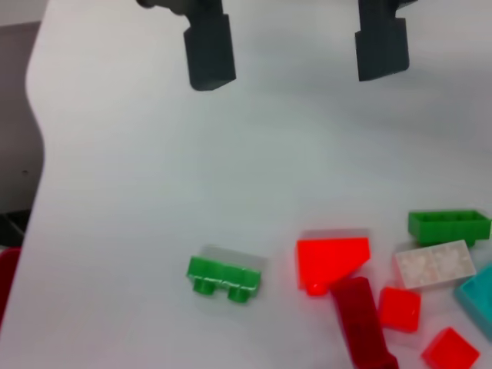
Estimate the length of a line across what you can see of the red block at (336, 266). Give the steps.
Physical size ≈ 2.8 cm
Edge pixels: (298, 268), (360, 265)
Apparent size = √((360 - 298)² + (268 - 265)²) = 62 px
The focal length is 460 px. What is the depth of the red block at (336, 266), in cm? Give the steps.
Depth = focal length × physical size / apparent size = 460 × 2.8 / 62 = 20.8 cm
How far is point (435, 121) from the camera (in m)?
0.242
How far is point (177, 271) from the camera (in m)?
0.216
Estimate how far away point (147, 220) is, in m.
0.225
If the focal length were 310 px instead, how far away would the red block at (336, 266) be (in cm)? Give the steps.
Depth = focal length × physical size / apparent size = 310 × 2.8 / 62 = 14.0 cm
